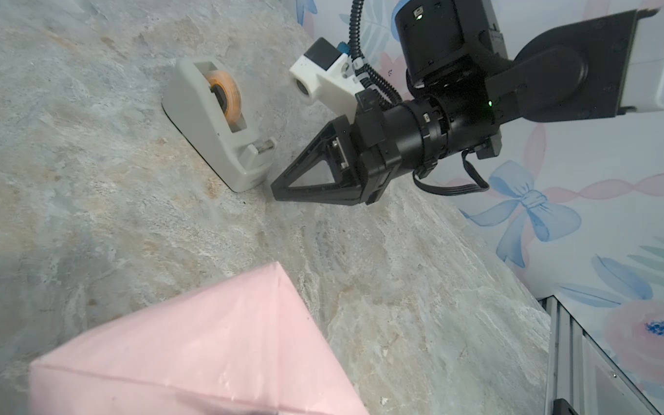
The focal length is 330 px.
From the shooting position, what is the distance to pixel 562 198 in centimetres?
57.2

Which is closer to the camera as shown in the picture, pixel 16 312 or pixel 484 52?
pixel 16 312

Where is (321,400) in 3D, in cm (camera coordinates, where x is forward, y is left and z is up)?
(9.9, 0.4, -5.7)

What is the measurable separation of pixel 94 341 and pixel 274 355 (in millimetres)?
51

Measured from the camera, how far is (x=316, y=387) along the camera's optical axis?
0.329 ft

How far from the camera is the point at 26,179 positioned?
204 mm

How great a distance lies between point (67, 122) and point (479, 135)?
1.143 feet

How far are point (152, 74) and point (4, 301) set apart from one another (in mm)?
250

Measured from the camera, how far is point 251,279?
11.0 cm

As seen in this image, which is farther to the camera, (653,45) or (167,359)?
(653,45)

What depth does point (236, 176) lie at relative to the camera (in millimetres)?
302

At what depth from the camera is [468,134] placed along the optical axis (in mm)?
314

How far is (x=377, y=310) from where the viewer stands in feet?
1.127

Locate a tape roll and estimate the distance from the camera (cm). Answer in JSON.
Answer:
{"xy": [225, 94], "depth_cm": 30.1}

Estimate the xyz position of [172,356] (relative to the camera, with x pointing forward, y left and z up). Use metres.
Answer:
(0.082, 0.045, -0.039)

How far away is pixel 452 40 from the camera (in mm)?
299

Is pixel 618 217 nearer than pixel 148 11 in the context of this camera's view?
No

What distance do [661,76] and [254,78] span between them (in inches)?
14.77
